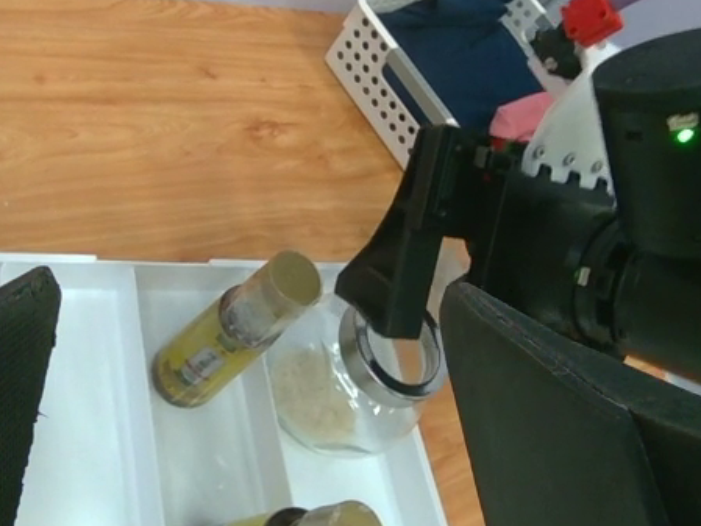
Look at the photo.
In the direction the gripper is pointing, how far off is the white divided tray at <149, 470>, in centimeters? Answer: About 4.6 centimeters along the axis.
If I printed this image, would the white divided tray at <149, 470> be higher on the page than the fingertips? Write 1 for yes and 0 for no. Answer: 0.
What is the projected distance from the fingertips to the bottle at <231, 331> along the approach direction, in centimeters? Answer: 9.0 centimeters from the fingertips.
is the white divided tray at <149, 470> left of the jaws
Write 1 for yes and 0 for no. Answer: 1
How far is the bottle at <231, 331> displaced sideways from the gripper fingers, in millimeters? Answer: Best guess: 13 millimeters to the left.
